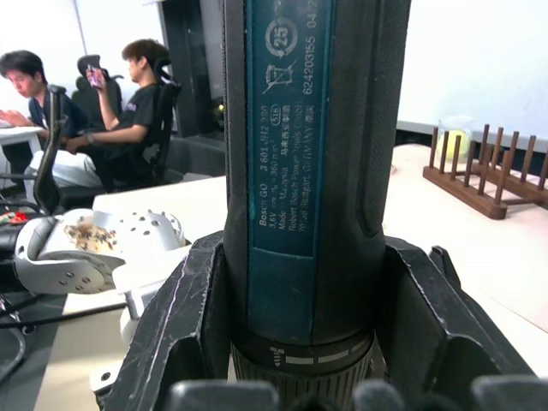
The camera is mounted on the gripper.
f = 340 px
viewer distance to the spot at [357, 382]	8.1 centimetres.
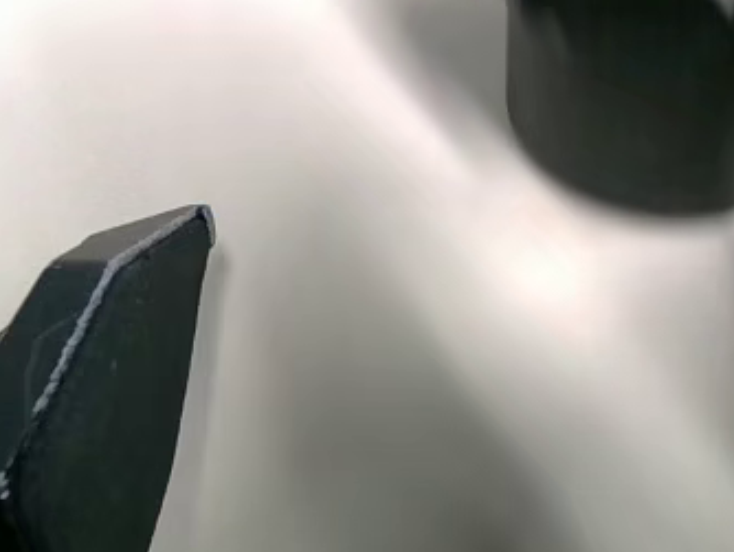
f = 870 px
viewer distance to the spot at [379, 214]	12.0 centimetres.
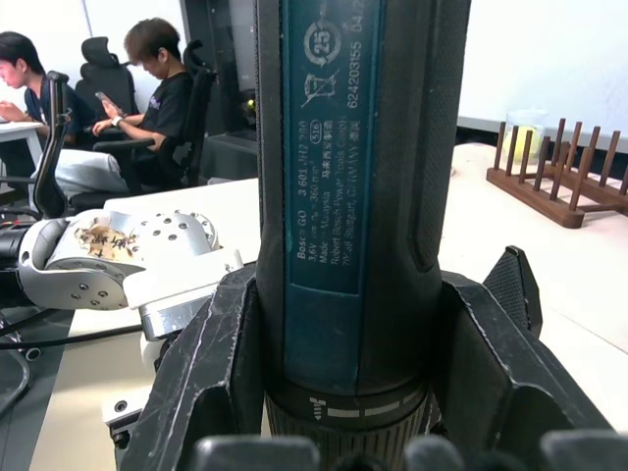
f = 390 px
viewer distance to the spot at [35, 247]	23.5 centimetres.
